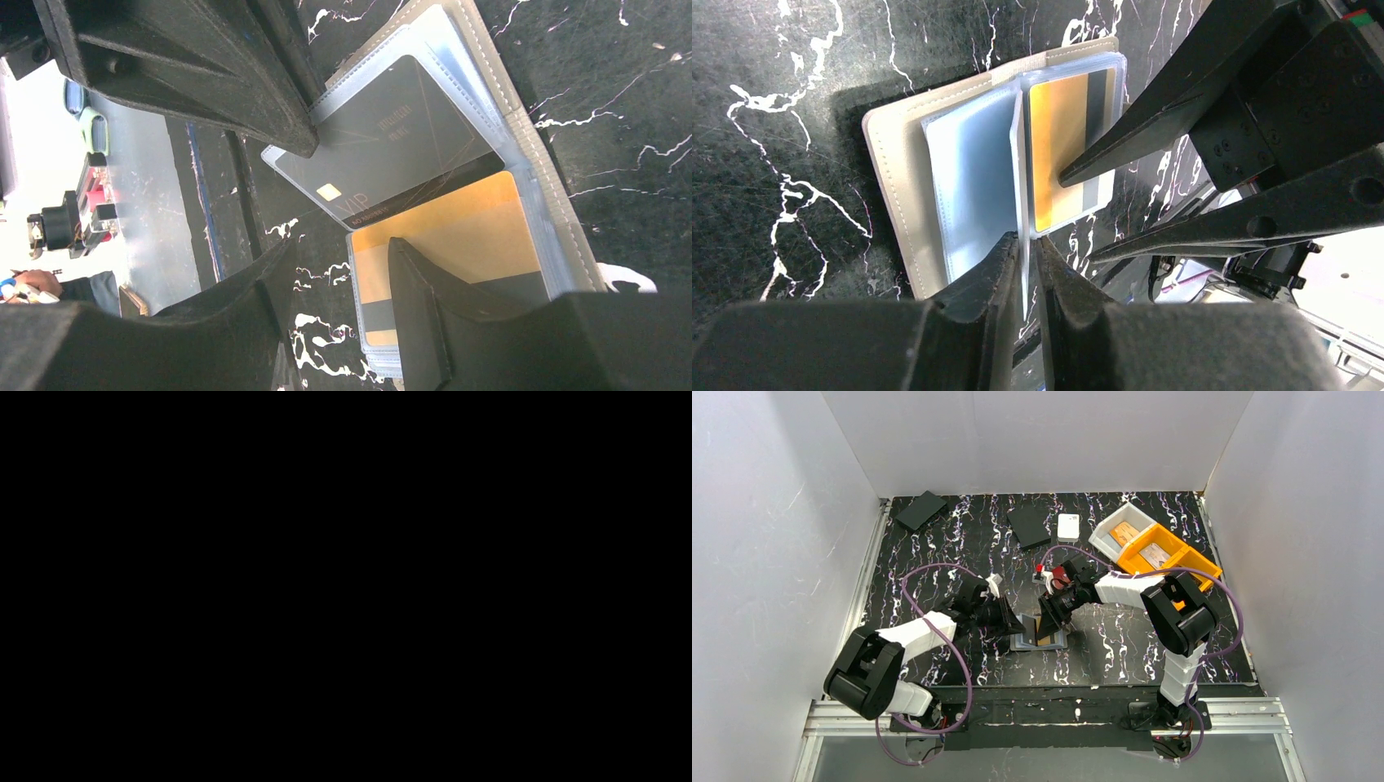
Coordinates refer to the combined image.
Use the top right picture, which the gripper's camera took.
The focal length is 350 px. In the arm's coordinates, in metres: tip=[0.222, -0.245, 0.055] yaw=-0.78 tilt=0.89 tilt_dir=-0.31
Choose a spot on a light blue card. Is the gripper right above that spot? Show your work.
Light blue card: at (974, 179)
Spot straight below the gripper: (983, 217)
Error right in the image ≈ -0.003 m
Error up in the image ≈ 0.021 m
Image right, in the arm's axes = (cos(yaw), sin(yaw)) = (cos(-0.78), sin(-0.78)) = (0.711, -0.703)
Image up, in the arm's axes = (-sin(yaw), cos(yaw)) = (0.703, 0.711)
Move = error right × image right + error up × image up = -0.003 × (0.711, -0.703) + 0.021 × (0.703, 0.711) = (0.013, 0.017) m
Target = tip + move = (0.222, -0.245) + (0.013, 0.017) = (0.235, -0.228) m
Length of the move = √(0.013² + 0.017²) = 0.021 m
Lined up (within 0.02 m)? 0.021 ≥ 0.02, so no
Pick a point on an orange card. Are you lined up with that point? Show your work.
Orange card: at (1060, 130)
Spot straight below the gripper: (983, 217)
Error right in the image ≈ 0.049 m
Error up in the image ≈ 0.032 m
Image right, in the arm's axes = (cos(yaw), sin(yaw)) = (cos(-0.78), sin(-0.78)) = (0.711, -0.703)
Image up, in the arm's axes = (-sin(yaw), cos(yaw)) = (0.703, 0.711)
Move = error right × image right + error up × image up = 0.049 × (0.711, -0.703) + 0.032 × (0.703, 0.711) = (0.057, -0.012) m
Target = tip + move = (0.222, -0.245) + (0.057, -0.012) = (0.279, -0.257) m
Length of the move = √(0.057² + (-0.012)²) = 0.058 m
Lined up (within 0.02 m)? 0.058 ≥ 0.02, so no
